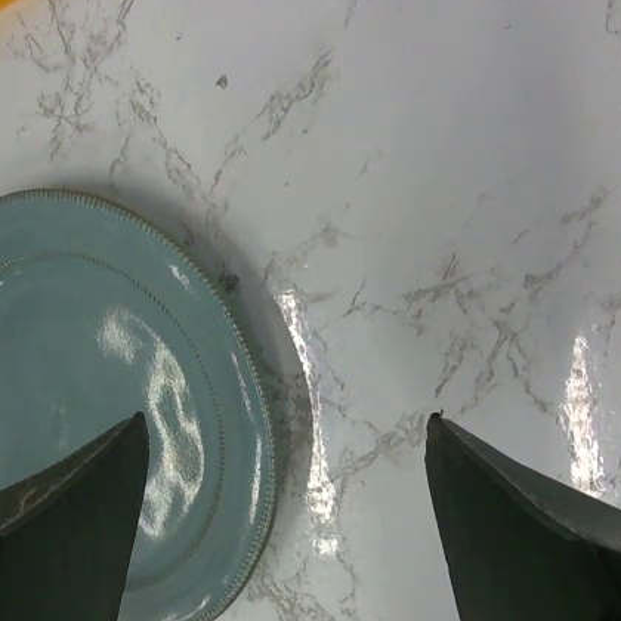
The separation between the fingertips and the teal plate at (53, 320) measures 17.1 cm.
